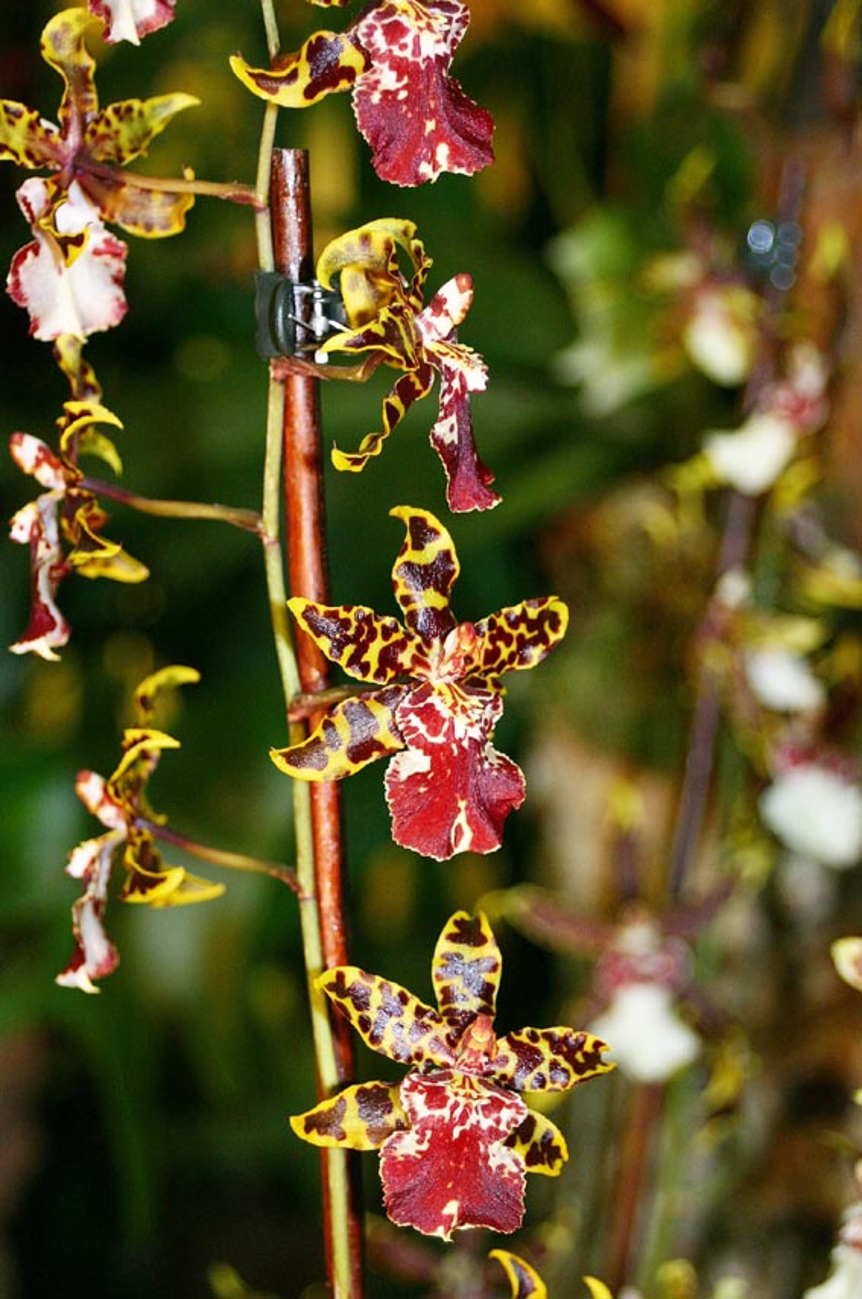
A gripper closing on the dark red petal at [455, 1156] needs an opening of about 2.3 cm.
Width-wise, the black plastic plant clip at [294, 314] comes in at 1.2 cm.
The physical length of the stem of white orchid at [177, 507] comes to roughly 3.2 cm.
To grasp the orchid flower at [429, 703], the gripper must open about 5.1 cm.
